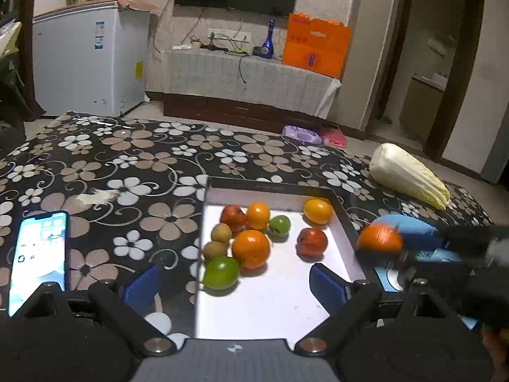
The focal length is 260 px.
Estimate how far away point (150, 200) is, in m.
0.345
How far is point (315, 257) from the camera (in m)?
0.299
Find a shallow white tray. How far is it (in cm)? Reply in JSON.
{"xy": [272, 304], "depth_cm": 24.1}
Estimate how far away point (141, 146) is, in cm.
46.7
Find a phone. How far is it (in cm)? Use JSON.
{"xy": [39, 257], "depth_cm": 22.3}
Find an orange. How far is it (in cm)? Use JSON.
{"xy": [251, 245], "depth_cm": 25.5}
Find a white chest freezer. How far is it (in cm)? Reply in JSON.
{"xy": [90, 47], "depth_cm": 132.8}
